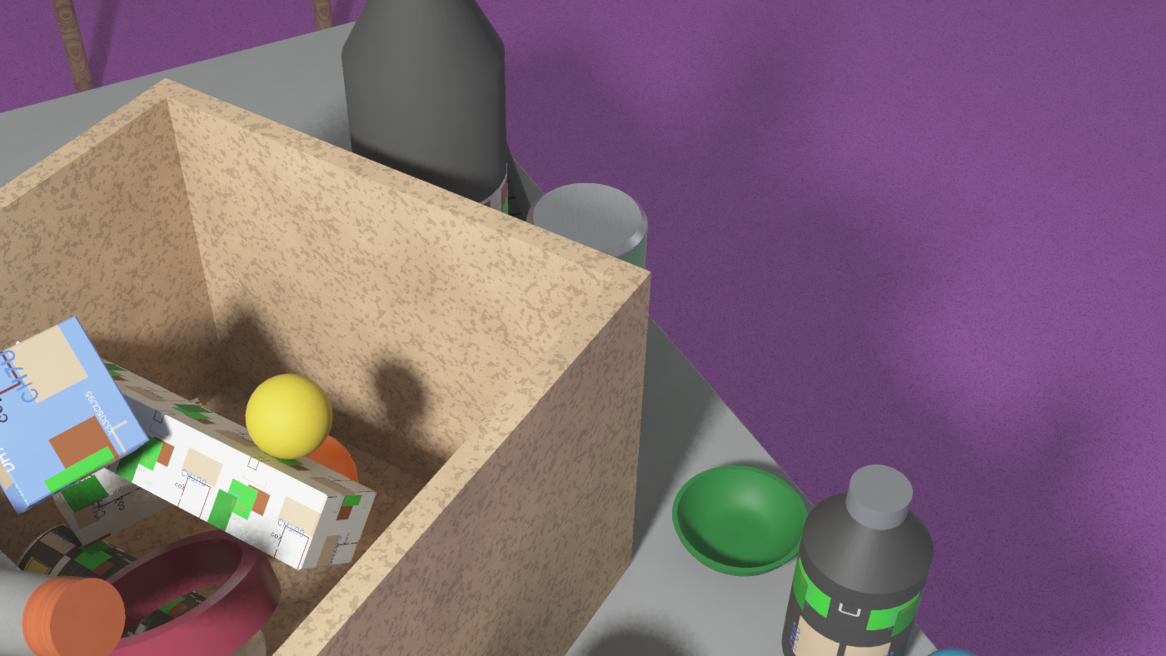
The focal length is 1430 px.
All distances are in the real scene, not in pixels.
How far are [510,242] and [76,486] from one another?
0.263 m

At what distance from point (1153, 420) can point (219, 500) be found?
56.15 inches

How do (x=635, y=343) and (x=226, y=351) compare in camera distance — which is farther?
(x=226, y=351)

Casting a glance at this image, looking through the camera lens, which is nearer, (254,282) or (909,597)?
(909,597)

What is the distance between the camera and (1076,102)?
228.7 centimetres

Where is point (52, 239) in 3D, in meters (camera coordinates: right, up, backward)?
(-0.269, 0.045, -0.723)

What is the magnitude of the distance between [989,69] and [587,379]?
6.211 feet

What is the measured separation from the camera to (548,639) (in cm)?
73.1

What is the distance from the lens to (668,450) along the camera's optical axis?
876 mm

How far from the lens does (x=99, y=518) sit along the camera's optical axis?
0.737 m

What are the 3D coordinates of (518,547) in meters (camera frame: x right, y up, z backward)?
(-0.029, -0.099, -0.643)

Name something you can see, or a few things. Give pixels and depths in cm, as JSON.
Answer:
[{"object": "box", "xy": [240, 479], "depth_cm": 64.7}]

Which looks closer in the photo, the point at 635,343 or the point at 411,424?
the point at 635,343

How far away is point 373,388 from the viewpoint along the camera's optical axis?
819 mm

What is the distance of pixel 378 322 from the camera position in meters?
0.778

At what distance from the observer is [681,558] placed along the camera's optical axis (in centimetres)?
81.6

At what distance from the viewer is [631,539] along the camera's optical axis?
2.610 ft

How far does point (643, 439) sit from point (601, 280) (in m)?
0.240
